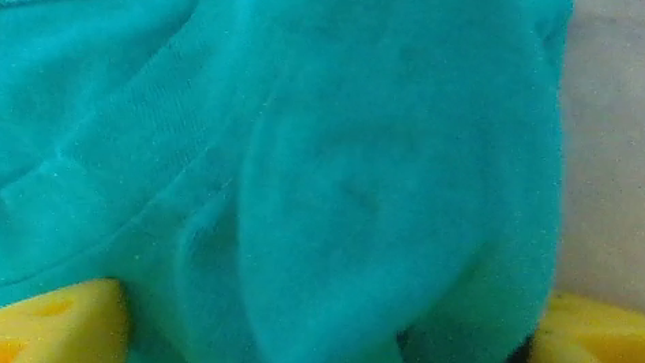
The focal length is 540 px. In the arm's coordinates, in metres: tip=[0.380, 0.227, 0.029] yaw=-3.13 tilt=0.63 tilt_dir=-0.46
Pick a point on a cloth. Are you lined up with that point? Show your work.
Cloth: pixel (254, 90)
Spot straight below the gripper: (296, 305)
Offset right in the image ≈ 0.001 m
Offset up in the image ≈ 0.039 m
Image right, in the arm's axes = (cos(yaw), sin(yaw)) = (cos(-3.13), sin(-3.13)) = (-1.000, -0.012)
Image up, in the arm's axes = (-sin(yaw), cos(yaw)) = (0.012, -1.000)
Move = offset right × image right + offset up × image up = 0.001 × (-1.000, -0.012) + 0.039 × (0.012, -1.000) = (-0.001, -0.039) m
Target = tip + move = (0.380, 0.227) + (-0.001, -0.039) = (0.379, 0.188) m
Length of the move = √((-0.001)² + (-0.039)²) = 0.039 m
Lined up (within 0.02 m)? 0.039 ≥ 0.02, so no
